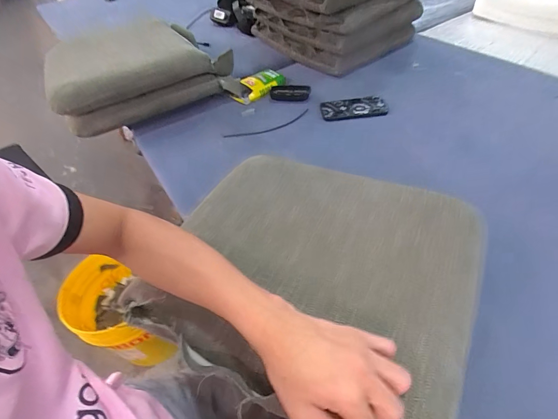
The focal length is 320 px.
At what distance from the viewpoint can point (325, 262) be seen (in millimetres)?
436

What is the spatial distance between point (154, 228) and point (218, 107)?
1.791 feet

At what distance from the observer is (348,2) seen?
2.653ft

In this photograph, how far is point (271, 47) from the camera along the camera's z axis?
3.519ft

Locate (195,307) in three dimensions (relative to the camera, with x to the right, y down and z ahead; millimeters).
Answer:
(-111, 131, 424)

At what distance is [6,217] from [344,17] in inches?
32.81

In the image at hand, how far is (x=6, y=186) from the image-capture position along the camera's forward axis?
0.277m

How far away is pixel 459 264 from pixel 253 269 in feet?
0.902

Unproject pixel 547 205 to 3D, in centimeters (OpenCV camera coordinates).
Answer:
(48.8, -0.8, 58.0)

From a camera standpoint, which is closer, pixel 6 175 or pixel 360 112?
pixel 6 175

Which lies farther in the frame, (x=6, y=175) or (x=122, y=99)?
(x=122, y=99)

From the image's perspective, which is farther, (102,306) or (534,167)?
(102,306)

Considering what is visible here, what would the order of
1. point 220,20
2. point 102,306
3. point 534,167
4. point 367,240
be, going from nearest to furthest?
1. point 367,240
2. point 534,167
3. point 102,306
4. point 220,20

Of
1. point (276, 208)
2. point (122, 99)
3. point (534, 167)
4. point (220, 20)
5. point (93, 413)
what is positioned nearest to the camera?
point (93, 413)

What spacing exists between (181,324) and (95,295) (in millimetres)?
861

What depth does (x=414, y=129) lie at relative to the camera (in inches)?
29.10

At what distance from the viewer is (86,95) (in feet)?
2.382

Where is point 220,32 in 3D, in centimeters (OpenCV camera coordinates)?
(-23.8, -71.8, 129.4)

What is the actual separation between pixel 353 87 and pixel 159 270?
2.550 ft

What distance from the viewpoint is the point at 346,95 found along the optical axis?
0.931 meters

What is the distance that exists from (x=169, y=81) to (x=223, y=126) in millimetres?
161

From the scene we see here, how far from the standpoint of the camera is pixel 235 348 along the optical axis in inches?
15.03

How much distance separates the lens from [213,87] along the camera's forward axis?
2.757ft
